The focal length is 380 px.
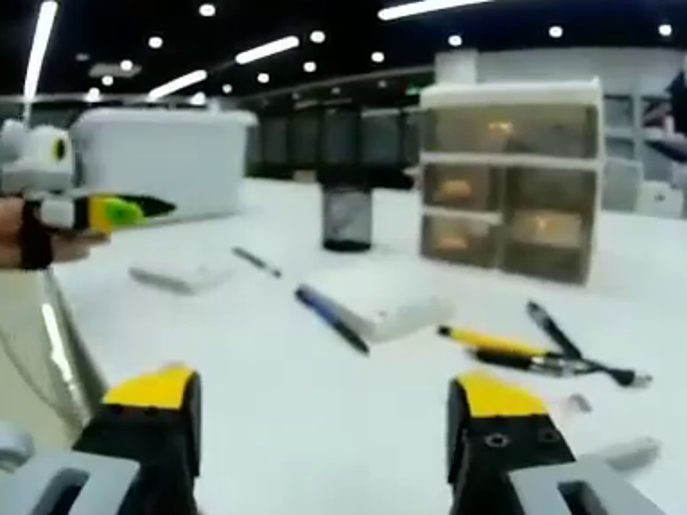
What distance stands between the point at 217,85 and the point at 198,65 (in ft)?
1.664

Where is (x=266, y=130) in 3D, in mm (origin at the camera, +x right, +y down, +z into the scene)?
(-1252, -2044, 5826)

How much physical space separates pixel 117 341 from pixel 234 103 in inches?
243.36

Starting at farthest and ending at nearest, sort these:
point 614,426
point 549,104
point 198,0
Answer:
1. point 198,0
2. point 549,104
3. point 614,426

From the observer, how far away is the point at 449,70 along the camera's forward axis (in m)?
5.035

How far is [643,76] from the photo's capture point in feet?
10.931

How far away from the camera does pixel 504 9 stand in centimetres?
360.0

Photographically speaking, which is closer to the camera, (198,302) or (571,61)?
(198,302)

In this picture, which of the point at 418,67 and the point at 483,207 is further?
the point at 418,67

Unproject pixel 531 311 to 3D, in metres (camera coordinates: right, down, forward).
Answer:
(0.177, 0.056, 0.328)

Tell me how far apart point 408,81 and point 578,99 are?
550.5 cm

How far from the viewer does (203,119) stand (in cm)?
74.8

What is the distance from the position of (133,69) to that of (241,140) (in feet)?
18.660

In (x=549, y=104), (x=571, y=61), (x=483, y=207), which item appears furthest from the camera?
(x=571, y=61)

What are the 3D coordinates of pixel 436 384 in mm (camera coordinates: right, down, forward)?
(62, 87, 241)

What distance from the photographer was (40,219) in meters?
0.254

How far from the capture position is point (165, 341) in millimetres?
284

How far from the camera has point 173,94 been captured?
5.371 meters

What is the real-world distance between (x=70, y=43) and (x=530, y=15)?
629.1 centimetres

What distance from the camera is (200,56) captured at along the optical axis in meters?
4.908

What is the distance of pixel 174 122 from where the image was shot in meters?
0.700

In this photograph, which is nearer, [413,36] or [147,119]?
[147,119]

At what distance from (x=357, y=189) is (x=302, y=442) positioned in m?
0.408
